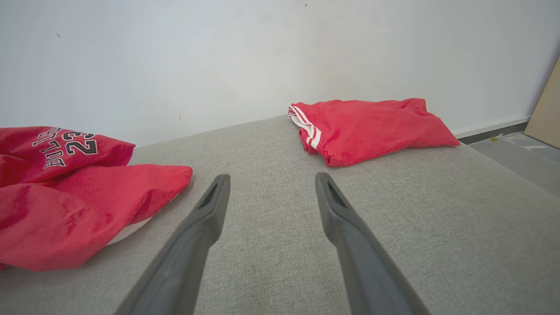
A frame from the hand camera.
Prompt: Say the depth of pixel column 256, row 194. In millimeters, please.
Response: 249 millimeters

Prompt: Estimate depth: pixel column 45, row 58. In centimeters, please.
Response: 46.2 centimeters

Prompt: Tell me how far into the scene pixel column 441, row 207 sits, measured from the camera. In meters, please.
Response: 0.207 meters

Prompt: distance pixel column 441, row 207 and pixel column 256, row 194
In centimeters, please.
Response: 19.1 centimeters

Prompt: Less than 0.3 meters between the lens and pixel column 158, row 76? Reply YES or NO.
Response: NO

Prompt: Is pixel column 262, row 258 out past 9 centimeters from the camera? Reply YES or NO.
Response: YES

